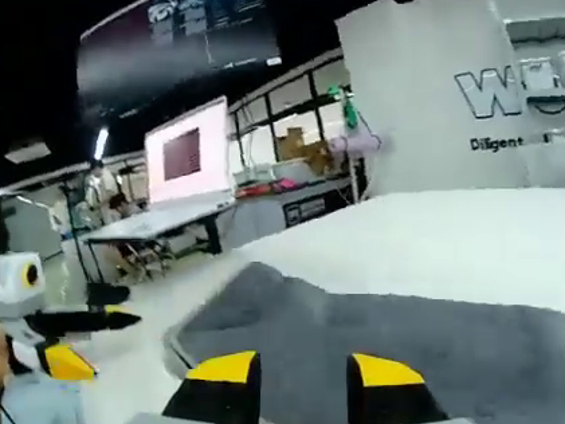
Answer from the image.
(1) What is the distance between the camera and the spot at (385, 153)? In feet, please.
Solution: 8.8
(2) Identify the one closer to the camera: the spot at (418, 358) or the spot at (307, 89).
Solution: spot at (418, 358)
(3) For this image, determine the depth of the spot at (279, 172). In feet, please.
Solution: 9.7
(4) Ranking the spot at (254, 16) and the spot at (473, 114) by distance from the camera, which comes out farther?
Solution: spot at (473, 114)
